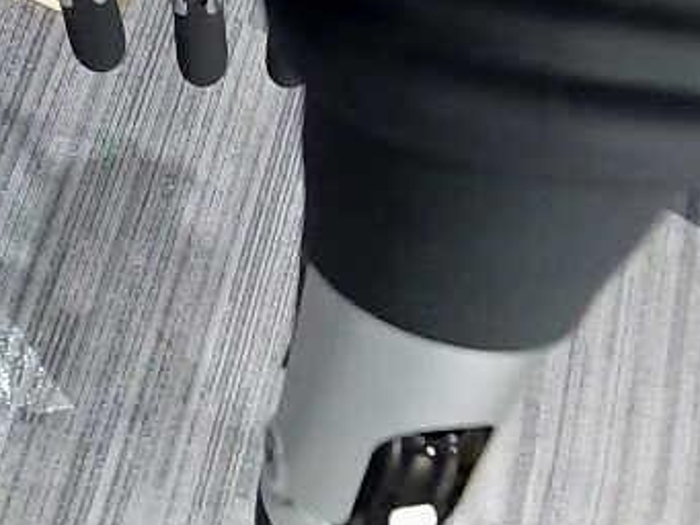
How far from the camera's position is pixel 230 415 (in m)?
0.64

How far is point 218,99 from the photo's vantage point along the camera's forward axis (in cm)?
63.1

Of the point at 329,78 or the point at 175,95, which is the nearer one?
the point at 329,78

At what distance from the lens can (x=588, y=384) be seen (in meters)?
0.86

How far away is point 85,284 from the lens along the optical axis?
58.2 cm

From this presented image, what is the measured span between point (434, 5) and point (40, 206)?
587 mm

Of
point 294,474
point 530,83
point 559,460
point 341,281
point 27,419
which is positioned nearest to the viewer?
point 530,83

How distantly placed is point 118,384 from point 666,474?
2.419 ft

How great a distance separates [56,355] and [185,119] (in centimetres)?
26.6

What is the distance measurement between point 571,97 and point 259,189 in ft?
1.99

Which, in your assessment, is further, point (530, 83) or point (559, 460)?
point (559, 460)

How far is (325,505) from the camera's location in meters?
0.12

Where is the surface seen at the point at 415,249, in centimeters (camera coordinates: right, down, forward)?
(0.8, -0.2, 8.3)

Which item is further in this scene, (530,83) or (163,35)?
(163,35)

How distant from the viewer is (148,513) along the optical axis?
605 mm

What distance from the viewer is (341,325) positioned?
0.312 feet

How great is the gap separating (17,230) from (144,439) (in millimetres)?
238

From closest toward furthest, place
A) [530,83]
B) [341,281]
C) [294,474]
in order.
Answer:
1. [530,83]
2. [341,281]
3. [294,474]

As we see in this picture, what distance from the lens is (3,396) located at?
0.55 meters

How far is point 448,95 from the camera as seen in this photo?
6.7 cm

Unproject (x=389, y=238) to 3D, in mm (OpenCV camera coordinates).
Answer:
(5, -3, 84)

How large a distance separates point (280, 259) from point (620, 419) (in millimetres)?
517

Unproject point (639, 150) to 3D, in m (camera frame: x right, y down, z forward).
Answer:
(0.032, -0.013, 0.073)
